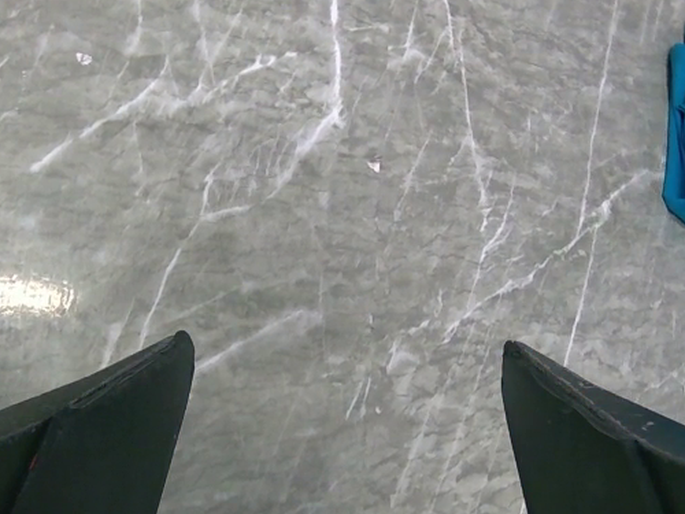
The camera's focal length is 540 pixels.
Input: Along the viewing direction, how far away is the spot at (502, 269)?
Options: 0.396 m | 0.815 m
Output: 0.396 m
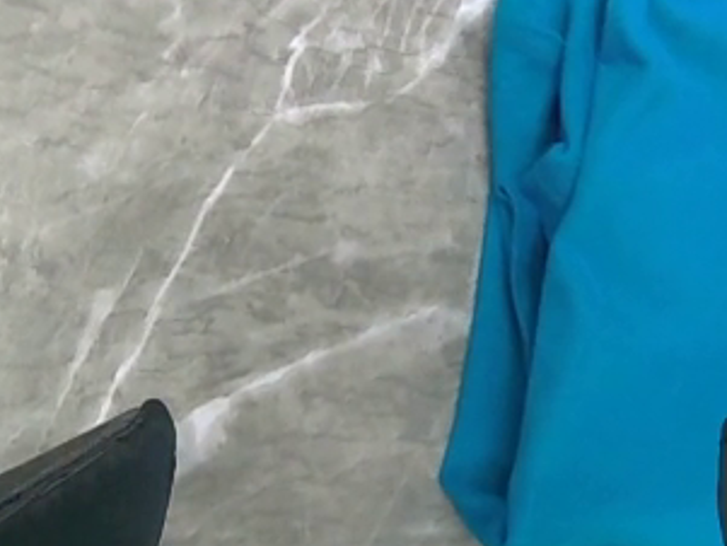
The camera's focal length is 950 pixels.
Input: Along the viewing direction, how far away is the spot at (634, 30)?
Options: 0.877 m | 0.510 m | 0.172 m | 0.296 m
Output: 0.296 m
